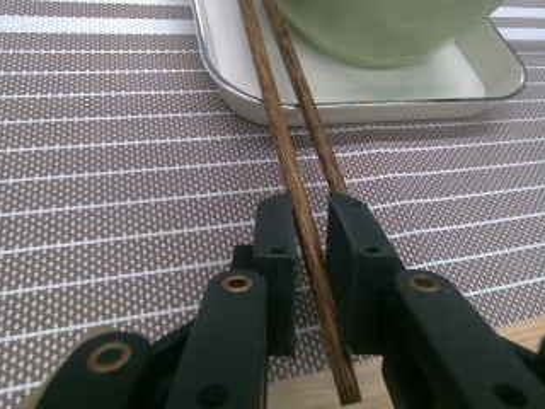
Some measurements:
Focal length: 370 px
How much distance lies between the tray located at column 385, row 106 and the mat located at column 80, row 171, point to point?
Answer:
Straight line: 11.8 cm.
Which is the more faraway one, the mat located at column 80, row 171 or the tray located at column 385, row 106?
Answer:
My answer is the tray.
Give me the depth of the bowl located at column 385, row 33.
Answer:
I'd say 14.8 cm.
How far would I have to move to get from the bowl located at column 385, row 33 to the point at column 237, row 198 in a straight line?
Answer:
Approximately 9.0 cm.
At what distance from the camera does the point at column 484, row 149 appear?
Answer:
It's 17.0 cm away.
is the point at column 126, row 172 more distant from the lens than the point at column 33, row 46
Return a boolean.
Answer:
false
